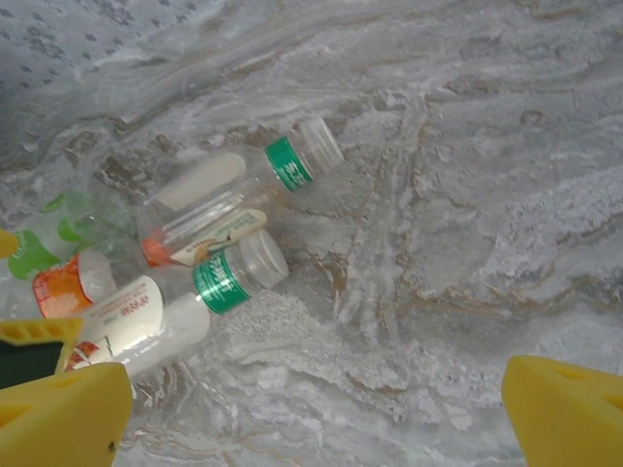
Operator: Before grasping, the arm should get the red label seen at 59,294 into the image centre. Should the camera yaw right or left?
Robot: left
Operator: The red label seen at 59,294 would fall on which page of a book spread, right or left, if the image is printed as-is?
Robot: left
